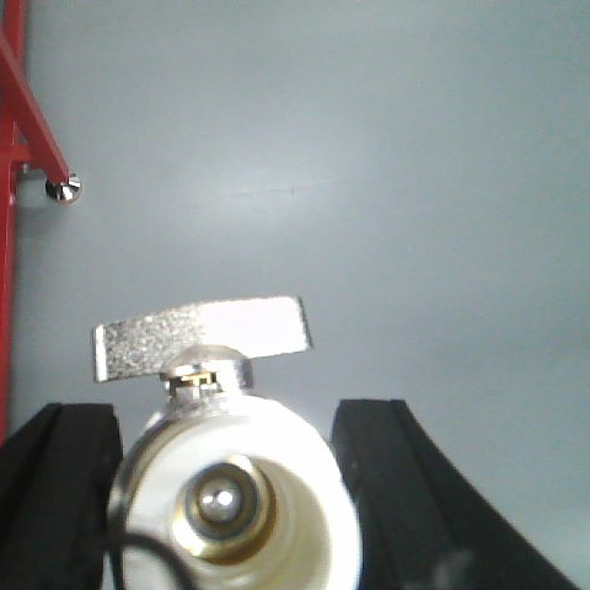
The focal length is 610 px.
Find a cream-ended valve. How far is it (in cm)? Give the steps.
Pixel: (228, 478)
Edges: (124, 459), (324, 442)
Apparent span = √((324 − 124)² + (459 − 442)²) = 201 px
True span ≈ 3.7 cm
Distance = focal length × true span / apparent span = 610 × 3.7 / 201 = 11.2 cm
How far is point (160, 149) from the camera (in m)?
1.359
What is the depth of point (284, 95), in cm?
139.8
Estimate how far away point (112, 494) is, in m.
0.114
